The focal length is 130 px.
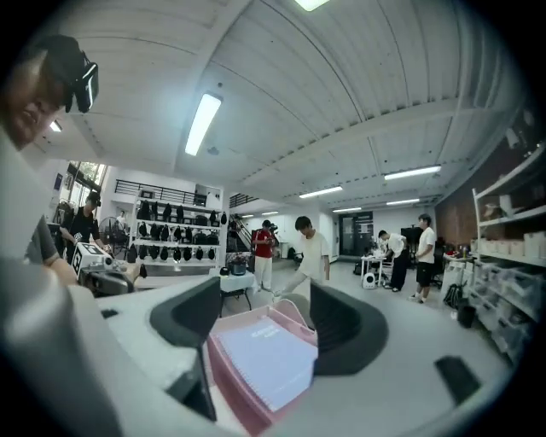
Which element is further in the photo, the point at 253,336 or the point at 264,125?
the point at 264,125

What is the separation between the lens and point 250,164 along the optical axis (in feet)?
9.14

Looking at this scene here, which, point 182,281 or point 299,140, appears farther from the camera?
point 182,281

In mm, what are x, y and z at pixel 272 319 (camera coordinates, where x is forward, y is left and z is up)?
(385, -24, -362)

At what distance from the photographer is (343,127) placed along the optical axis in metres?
1.51

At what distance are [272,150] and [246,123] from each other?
0.77 meters

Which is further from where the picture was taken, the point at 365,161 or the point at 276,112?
the point at 365,161

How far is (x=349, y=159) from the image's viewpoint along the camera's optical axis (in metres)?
2.25

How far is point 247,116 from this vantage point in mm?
1507

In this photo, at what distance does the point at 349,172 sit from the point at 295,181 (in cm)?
145.5

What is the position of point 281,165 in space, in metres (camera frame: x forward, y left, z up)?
(2.500, -0.329, 1.068)

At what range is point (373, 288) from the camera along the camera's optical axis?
2.44 m

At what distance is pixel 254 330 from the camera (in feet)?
1.06

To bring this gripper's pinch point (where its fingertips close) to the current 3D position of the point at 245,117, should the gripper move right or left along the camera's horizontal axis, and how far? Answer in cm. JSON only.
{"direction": "left", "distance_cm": 27.8}

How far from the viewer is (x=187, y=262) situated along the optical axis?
7.716 feet

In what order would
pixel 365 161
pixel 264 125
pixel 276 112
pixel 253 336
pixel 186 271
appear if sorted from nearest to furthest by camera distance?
pixel 253 336 → pixel 276 112 → pixel 264 125 → pixel 365 161 → pixel 186 271

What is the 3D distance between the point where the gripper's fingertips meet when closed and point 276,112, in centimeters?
196.4

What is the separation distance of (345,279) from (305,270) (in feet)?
9.02

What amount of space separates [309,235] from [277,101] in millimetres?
1812

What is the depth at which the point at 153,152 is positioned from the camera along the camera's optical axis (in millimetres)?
2050

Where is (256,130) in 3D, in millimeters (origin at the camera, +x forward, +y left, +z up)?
(1768, 145, 1355)

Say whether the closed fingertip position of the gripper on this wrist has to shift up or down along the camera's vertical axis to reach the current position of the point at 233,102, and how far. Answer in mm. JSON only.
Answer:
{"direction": "up", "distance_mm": 1493}

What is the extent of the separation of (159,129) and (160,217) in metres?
1.64

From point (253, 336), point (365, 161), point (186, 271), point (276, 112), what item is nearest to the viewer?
point (253, 336)

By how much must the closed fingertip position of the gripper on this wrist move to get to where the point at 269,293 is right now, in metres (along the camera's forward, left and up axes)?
(2.641, -0.086, -1.715)

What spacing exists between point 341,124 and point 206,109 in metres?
1.77

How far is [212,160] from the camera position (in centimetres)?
260.1
